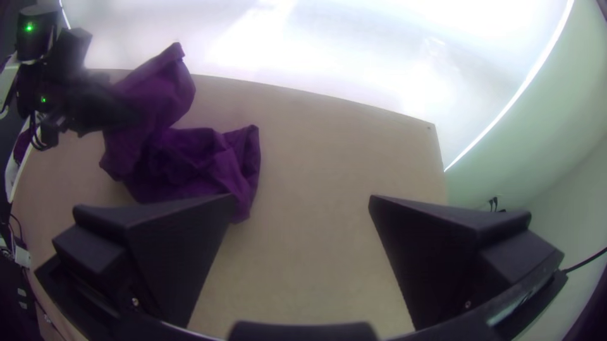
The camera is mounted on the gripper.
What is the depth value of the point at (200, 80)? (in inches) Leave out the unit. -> 17.5
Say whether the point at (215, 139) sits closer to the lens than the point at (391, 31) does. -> Yes.
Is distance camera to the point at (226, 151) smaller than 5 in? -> No.
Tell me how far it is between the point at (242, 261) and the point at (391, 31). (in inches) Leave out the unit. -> 20.4
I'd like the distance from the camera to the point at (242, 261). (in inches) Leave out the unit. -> 10.2
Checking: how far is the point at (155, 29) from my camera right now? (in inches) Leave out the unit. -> 19.3
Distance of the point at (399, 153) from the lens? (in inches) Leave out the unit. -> 14.9
